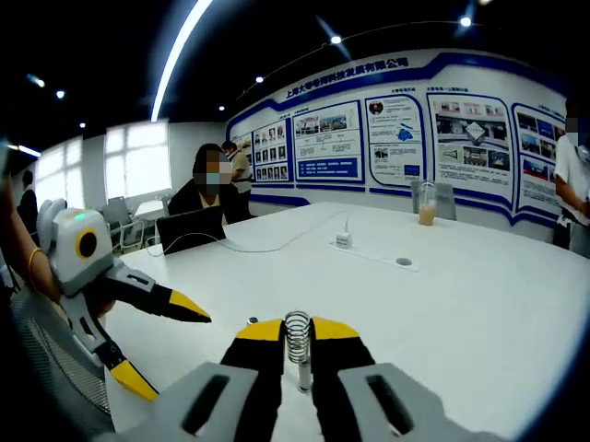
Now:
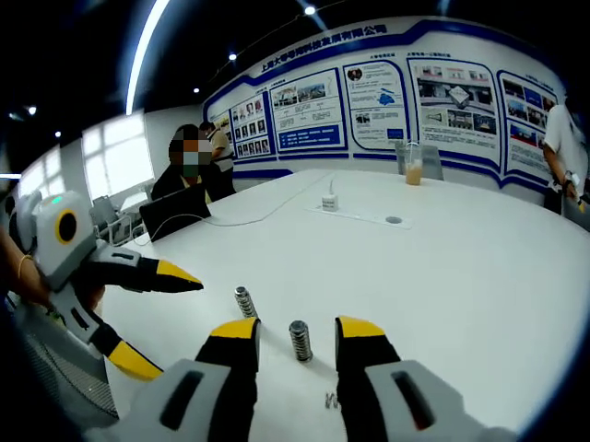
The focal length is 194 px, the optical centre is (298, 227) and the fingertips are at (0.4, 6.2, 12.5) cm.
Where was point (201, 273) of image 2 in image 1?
[213, 297]
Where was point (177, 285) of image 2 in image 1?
[187, 316]
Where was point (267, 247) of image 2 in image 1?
[280, 279]
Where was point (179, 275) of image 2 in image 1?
[190, 307]
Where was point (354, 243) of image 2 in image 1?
[364, 283]
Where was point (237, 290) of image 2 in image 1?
[249, 320]
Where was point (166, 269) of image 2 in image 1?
[178, 300]
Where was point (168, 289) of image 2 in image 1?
[177, 317]
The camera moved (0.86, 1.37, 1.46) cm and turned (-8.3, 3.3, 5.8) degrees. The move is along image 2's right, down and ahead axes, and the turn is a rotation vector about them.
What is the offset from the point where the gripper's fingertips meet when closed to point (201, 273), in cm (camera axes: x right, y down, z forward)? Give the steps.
In image 1: (213, 297)
Lens distortion: too large to triangulate
Depth: about 31.5 cm
Right of the camera: about -17.6 cm
Down from the camera: about 8.4 cm
Offset = (right, down, depth) - fingertips = (-17.6, 8.4, 31.5) - (0.4, 6.2, 12.5) = (-18.0, 2.2, 19.0) cm
Between the fingers? no
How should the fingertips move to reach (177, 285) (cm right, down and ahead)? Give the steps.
In image 1: (187, 316)
Lens distortion: too large to triangulate
Depth: about 15.0 cm
Right of the camera: about -11.3 cm
Down from the camera: about 5.4 cm
Offset = (right, down, depth) - fingertips = (-11.3, 5.4, 15.0) - (0.4, 6.2, 12.5) = (-11.7, -0.8, 2.5) cm
Between the fingers? no
